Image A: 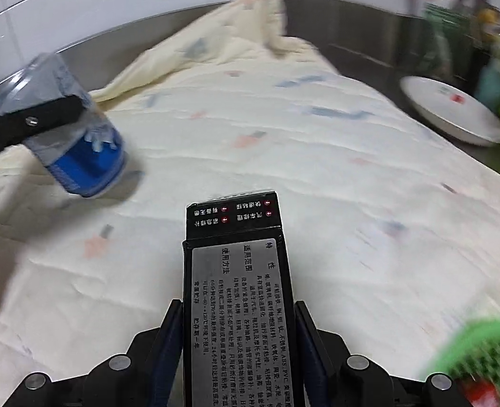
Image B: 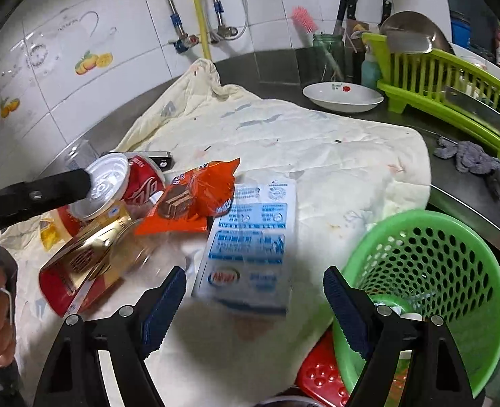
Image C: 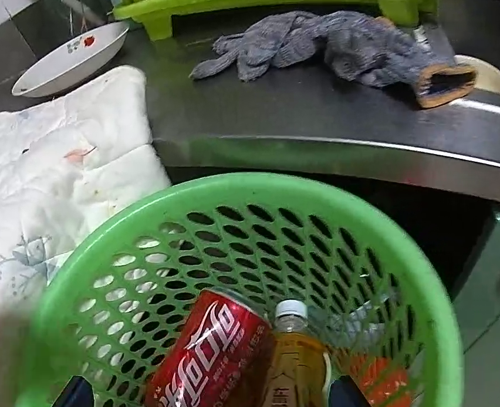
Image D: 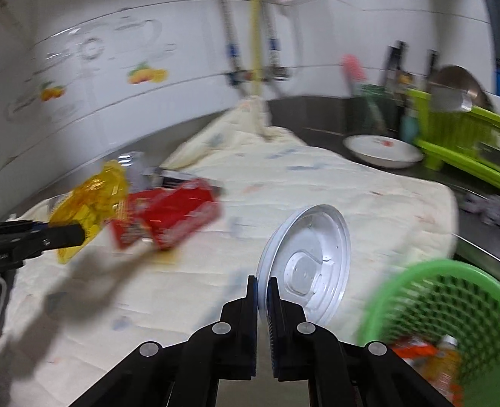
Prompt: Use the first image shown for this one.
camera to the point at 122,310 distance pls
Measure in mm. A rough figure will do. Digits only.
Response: 177

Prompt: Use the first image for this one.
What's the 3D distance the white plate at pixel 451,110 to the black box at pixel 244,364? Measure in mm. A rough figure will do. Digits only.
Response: 497

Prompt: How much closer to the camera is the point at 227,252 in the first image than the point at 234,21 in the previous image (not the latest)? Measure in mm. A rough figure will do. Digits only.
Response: 294

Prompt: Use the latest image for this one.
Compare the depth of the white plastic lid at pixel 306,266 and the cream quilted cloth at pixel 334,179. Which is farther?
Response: cream quilted cloth

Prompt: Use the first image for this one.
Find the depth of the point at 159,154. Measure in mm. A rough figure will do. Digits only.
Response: 295

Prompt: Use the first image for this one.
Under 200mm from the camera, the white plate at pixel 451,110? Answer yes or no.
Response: no

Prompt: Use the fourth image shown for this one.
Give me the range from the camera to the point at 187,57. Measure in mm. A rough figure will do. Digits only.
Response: 508

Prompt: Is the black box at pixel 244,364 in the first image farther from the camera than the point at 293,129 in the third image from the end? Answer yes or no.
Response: no

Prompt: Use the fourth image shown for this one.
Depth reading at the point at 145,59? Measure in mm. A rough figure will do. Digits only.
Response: 450

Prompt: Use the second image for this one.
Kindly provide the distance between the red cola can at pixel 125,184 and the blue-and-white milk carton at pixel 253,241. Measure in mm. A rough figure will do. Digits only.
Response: 158

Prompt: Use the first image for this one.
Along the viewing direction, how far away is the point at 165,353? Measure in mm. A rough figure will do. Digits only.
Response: 81

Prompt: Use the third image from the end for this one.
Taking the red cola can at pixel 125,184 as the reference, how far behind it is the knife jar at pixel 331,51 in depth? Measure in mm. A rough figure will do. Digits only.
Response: 278

